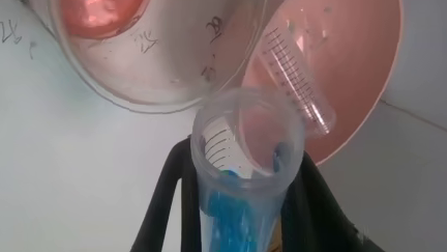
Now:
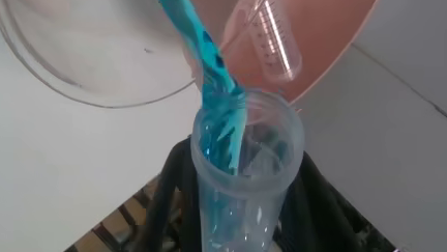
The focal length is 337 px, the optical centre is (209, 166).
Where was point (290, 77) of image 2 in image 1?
[324, 131]
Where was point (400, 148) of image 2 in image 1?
out of view
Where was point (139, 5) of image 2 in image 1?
[182, 79]
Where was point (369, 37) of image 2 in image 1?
[412, 99]
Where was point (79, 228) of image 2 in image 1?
out of view
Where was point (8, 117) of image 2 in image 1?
[76, 174]
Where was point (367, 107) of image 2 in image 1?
[428, 168]
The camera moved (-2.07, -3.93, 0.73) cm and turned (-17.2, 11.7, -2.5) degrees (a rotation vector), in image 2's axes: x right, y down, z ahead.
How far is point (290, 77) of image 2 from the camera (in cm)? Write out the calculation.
In image 1: (324, 131)
Lens distortion: small
Corrected for the turn = (324, 131) rotated by (17.2, -11.7, 2.5) degrees = (260, 30)
Shift in y = 30 - 77 = -47 px
Pixels from centre = 30 - 166 = -136 px
Depth = (focal length * move down - pixels from centre * move ahead) / shift = (337 * (-3.93) - (-136) * 0.73) / (-47) = (-1324.41 - (-99.28)) / (-47) = -1225.13 / (-47) = 26.1 cm
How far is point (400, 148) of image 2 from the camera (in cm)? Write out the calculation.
In image 1: out of view, so can't triangulate
Depth by eye: about 40.9 cm
